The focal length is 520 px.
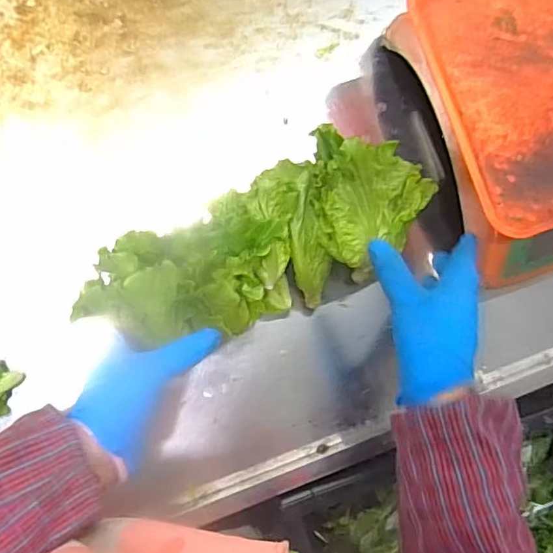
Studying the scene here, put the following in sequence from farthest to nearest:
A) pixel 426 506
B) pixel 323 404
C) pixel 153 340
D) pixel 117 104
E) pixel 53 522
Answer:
pixel 323 404 > pixel 117 104 > pixel 153 340 > pixel 426 506 > pixel 53 522

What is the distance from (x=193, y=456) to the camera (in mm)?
644

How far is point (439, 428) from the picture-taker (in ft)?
1.21

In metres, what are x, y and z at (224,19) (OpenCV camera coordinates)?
(-0.055, -0.263, 0.541)

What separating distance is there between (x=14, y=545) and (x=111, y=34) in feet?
1.52

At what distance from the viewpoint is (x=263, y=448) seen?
664 mm

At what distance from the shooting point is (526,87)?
0.47 meters

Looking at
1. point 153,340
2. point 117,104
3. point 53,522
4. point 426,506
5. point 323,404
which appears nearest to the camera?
point 53,522

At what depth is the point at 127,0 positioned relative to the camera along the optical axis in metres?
0.53

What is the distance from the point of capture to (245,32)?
0.54 metres

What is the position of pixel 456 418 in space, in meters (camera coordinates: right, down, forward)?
(0.124, 0.099, 0.367)

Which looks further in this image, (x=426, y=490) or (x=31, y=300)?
(x=31, y=300)

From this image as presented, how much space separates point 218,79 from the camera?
53.4 cm

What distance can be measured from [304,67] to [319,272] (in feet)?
0.73

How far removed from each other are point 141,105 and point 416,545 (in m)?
0.46

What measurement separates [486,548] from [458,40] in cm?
39.4

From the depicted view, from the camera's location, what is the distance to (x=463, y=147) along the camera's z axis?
449 mm

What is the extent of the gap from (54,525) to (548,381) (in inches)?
19.45

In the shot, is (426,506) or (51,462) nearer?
(51,462)

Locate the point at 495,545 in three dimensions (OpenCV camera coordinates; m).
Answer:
(0.140, 0.173, 0.339)

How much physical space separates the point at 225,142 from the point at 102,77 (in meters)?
0.14

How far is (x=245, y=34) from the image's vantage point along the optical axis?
543mm

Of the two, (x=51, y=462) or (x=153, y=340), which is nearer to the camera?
(x=51, y=462)
